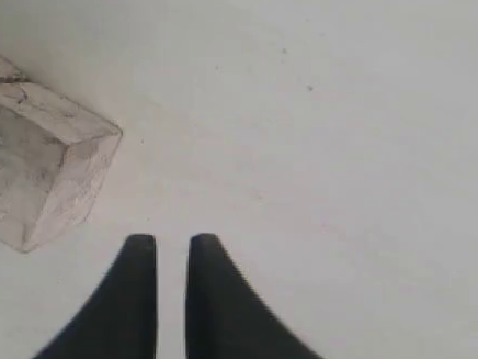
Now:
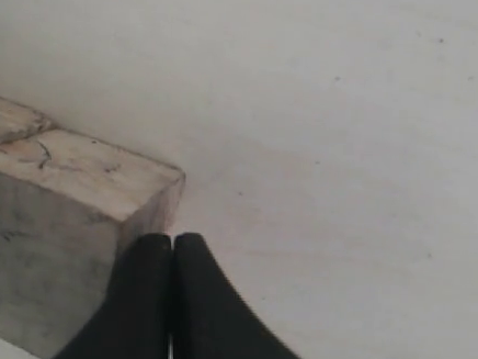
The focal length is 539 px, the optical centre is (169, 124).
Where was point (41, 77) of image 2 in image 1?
[27, 41]
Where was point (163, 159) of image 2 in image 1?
[110, 118]
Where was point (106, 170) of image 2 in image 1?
[65, 116]
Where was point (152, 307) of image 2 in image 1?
on the gripper
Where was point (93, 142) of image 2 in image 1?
[59, 96]
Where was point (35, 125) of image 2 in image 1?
[14, 76]
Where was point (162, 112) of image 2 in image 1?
[115, 83]
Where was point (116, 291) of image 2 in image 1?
on the gripper
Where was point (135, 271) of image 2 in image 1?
on the gripper
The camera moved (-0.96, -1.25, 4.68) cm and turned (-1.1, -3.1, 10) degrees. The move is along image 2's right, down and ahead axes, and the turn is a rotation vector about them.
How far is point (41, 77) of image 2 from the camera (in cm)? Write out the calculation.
Same point in image 1: (27, 41)
Lens distortion: small
With the camera's turn undone = (27, 41) rotated by (1.1, 3.1, -10) degrees = (44, 55)
Shift in y = 55 - 77 = -22 px
Pixels from centre = 55 - 124 = -69 px
Depth = (focal length * move down - pixels from centre * move ahead) / shift = (539 * (-1.25) - (-69) * 4.68) / (-22) = (-673.75 - (-322.92)) / (-22) = -350.83 / (-22) = 15.9 cm
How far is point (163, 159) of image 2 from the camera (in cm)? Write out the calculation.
Same point in image 1: (110, 118)
Lens distortion: small
With the camera's turn undone = (110, 118) rotated by (1.1, 3.1, -10) degrees = (138, 116)
Shift in y = 116 - 159 = -43 px
Pixels from centre = 116 - 124 = -8 px
Depth = (focal length * move down - pixels from centre * move ahead) / shift = (539 * (-1.25) - (-8) * 4.68) / (-43) = (-673.75 - (-37.44)) / (-43) = -636.31 / (-43) = 14.8 cm
